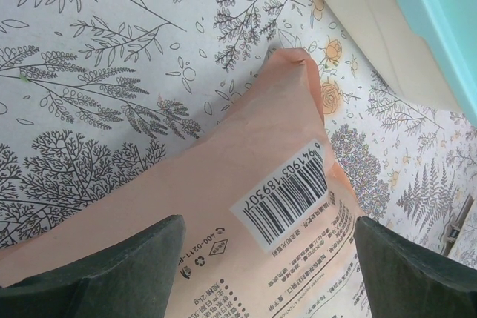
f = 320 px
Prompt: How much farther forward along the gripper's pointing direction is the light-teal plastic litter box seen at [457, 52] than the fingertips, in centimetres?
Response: about 11.5 centimetres

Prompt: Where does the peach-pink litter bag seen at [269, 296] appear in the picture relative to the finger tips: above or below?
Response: below

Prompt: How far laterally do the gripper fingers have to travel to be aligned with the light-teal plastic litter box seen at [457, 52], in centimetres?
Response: 12.1 centimetres right

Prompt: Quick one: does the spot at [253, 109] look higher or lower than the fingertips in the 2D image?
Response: higher

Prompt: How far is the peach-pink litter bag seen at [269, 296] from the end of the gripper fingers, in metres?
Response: about 0.049 metres

